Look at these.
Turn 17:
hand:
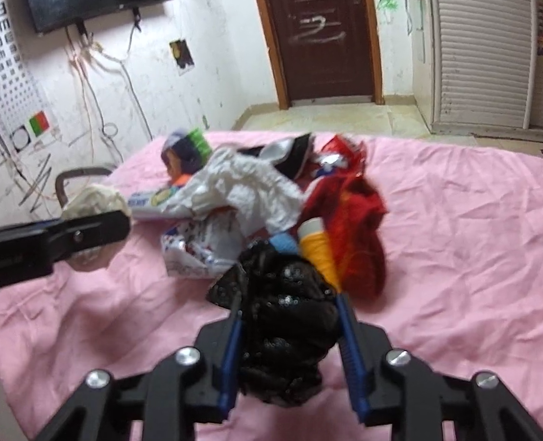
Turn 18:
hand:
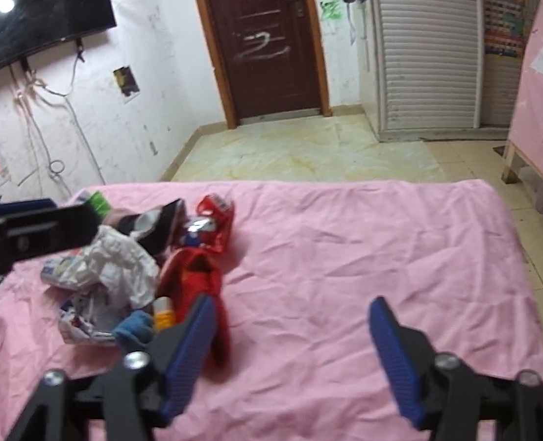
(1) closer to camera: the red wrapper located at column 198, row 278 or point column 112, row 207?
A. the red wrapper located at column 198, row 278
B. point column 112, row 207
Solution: A.
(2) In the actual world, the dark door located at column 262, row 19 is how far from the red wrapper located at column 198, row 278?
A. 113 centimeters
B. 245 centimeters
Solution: B.
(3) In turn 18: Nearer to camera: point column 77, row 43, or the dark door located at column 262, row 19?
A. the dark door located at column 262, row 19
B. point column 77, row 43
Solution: B.
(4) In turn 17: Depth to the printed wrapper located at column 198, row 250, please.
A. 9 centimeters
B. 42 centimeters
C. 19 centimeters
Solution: C.
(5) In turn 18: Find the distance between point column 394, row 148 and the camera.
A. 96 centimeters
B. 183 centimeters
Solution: B.
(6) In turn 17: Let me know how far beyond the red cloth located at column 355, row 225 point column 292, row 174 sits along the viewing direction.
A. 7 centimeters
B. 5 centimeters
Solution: A.
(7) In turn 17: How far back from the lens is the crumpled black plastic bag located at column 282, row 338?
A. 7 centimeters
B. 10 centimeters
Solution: B.
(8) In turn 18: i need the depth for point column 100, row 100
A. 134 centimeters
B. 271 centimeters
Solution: A.
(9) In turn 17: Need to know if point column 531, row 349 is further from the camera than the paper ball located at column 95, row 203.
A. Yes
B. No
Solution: B.
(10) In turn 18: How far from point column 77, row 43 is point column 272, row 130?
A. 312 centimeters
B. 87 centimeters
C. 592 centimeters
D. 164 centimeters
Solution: D.
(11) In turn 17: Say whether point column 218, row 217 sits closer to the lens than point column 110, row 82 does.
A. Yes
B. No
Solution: A.
